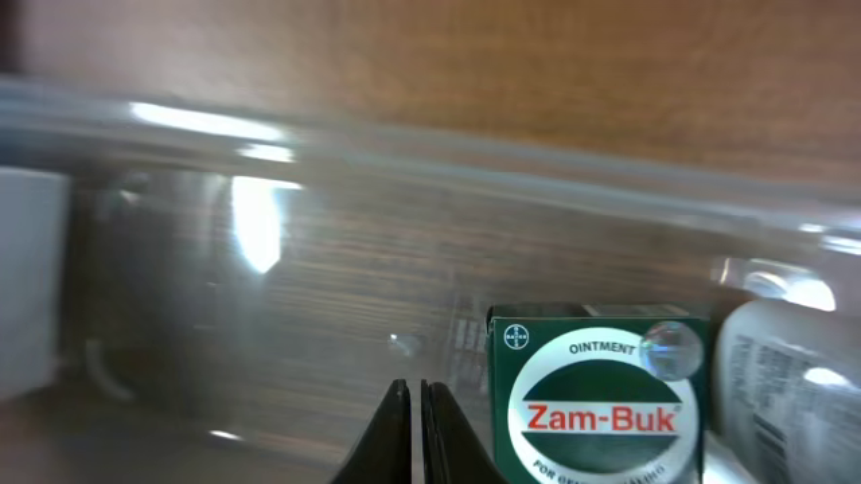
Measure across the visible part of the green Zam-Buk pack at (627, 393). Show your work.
True size ≈ 6.5 cm
Edge pixels: (491, 393), (705, 393)
Size in pixels = 705 - 491 = 214 px
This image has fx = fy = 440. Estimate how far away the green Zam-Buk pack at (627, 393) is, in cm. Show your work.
Distance = focal length × true size / size in pixels = 440 × 6.5 / 214 = 13.4 cm
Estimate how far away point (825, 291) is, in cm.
15.1
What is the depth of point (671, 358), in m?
0.132
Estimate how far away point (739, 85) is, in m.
0.151
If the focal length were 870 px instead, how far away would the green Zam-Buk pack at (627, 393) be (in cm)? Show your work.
Distance = focal length × true size / size in pixels = 870 × 6.5 / 214 = 26.4 cm
